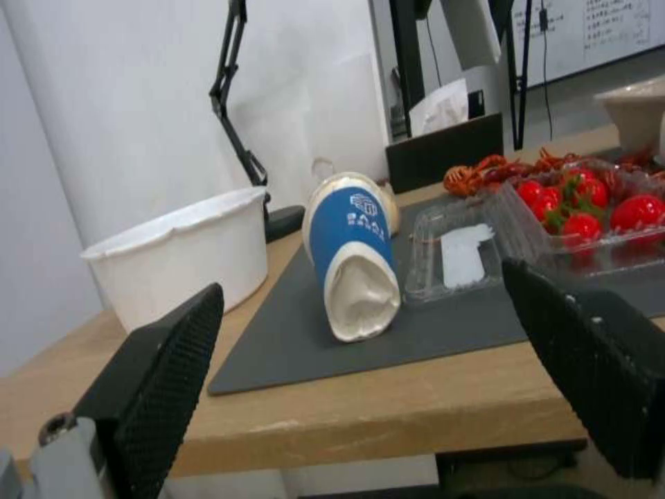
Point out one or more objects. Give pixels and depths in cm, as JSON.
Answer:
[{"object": "blue-white paper cup", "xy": [350, 243], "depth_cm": 25.3}]

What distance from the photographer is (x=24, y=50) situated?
0.92 meters

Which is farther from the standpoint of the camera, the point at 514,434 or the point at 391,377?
the point at 391,377

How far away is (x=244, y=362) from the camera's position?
292 mm

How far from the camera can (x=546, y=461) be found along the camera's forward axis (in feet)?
3.45

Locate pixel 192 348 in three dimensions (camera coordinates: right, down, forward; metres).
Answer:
(-0.042, 0.021, 0.100)

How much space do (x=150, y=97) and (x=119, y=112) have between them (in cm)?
10.5

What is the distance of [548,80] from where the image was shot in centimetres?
233.0

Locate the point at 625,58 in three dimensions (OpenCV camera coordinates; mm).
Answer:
(1950, -976, 2239)

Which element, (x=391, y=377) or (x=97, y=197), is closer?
(x=391, y=377)

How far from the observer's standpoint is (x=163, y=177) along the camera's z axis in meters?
0.93

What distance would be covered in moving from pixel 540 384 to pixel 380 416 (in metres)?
0.09

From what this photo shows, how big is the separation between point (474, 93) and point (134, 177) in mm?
2366

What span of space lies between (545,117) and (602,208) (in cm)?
273.7

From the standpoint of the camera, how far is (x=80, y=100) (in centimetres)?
92.6

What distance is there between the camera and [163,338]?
8.8cm

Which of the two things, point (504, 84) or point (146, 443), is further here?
point (504, 84)

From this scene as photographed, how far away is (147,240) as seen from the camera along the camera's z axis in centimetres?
34.3
